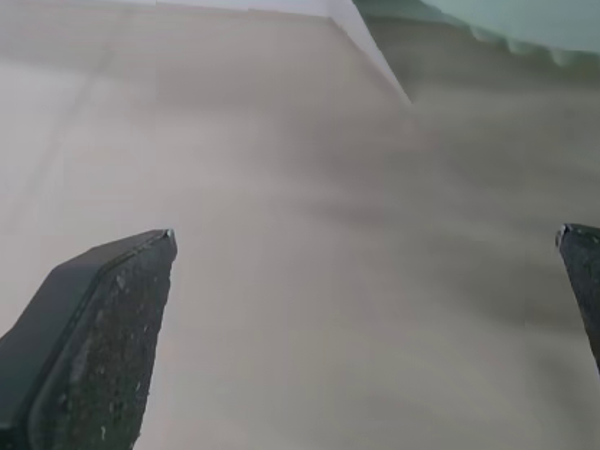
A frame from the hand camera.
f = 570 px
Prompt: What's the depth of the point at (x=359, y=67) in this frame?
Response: ~18.9 centimetres

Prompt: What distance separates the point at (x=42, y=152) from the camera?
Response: ~26.2 centimetres

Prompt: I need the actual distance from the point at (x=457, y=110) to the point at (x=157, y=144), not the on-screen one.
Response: ~11.8 centimetres

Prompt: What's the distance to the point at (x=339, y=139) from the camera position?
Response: ~18.0 centimetres

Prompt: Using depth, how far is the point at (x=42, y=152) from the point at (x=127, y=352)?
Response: ~21.1 centimetres

